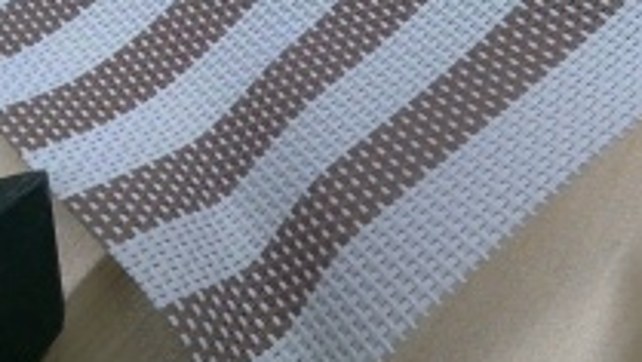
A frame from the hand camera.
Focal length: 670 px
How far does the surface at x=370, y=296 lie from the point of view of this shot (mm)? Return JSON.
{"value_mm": 92}
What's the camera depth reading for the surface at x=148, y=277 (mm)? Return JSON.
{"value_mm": 98}
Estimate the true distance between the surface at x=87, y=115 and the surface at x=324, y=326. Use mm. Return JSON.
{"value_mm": 54}
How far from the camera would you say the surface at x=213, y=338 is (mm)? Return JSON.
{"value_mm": 95}
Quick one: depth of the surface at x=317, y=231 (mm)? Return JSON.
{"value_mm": 98}
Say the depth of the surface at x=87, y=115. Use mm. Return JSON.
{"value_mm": 112}
